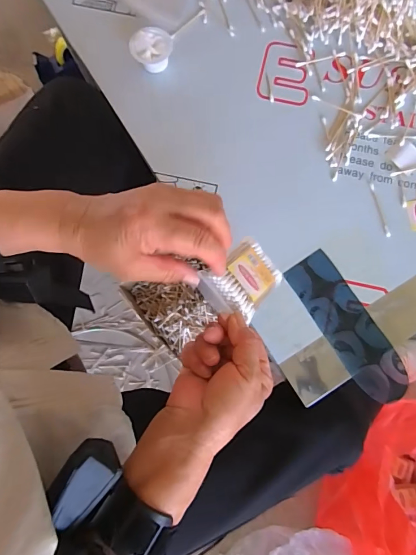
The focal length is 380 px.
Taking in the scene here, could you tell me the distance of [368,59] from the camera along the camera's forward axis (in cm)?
50.4

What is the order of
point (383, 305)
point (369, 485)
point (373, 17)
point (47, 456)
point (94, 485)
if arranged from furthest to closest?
point (369, 485) → point (373, 17) → point (383, 305) → point (47, 456) → point (94, 485)

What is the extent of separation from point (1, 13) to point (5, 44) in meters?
0.104

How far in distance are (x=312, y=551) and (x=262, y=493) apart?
0.367 m

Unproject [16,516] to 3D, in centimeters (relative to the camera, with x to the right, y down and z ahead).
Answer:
(-10.5, 13.3, 21.6)

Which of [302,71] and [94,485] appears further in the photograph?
[302,71]

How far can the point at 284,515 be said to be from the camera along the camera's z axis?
2.570 feet

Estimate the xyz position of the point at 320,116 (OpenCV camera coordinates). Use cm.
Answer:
(15.0, -21.2, 49.0)

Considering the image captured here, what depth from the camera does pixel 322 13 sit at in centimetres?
50.5

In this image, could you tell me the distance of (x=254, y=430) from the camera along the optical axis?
0.413 m

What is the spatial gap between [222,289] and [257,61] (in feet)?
1.190

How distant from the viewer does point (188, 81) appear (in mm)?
533

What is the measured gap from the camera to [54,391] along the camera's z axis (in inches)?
12.80

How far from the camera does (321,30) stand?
508 mm

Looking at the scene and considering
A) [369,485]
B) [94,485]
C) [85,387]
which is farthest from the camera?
[369,485]

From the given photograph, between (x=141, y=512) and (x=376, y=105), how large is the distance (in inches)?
20.82

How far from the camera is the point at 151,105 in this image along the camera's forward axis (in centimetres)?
56.7

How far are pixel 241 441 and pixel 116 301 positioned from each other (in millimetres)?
586

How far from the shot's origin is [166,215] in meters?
0.272

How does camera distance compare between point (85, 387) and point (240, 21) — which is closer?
point (85, 387)

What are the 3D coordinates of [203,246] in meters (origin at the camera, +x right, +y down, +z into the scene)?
(-0.002, -0.022, 0.270)

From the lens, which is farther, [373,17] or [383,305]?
[373,17]
